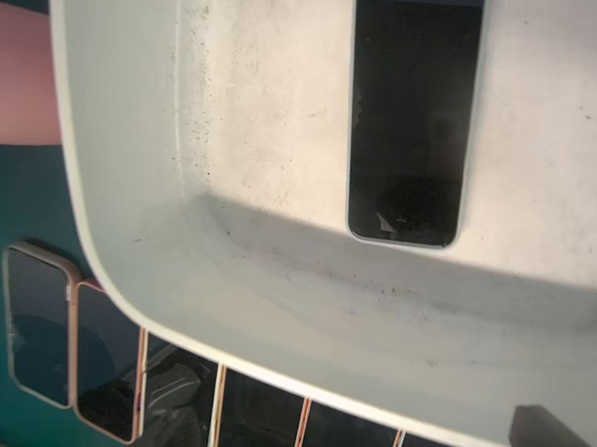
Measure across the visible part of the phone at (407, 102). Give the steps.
Actual span ~ 7.0 cm
Edges: (352, 98), (472, 107)
Span in pixels = sqrt((472 - 352)**2 + (107 - 98)**2) = 120 px
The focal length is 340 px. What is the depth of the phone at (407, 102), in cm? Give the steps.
Distance from the camera = focal length * actual span / span in pixels = 340 * 7.0 / 120 = 19.8 cm
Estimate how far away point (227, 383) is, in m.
0.288
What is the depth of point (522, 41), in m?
0.185
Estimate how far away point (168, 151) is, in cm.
21.9
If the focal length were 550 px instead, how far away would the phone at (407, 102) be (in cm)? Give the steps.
Distance from the camera = focal length * actual span / span in pixels = 550 * 7.0 / 120 = 32.1 cm
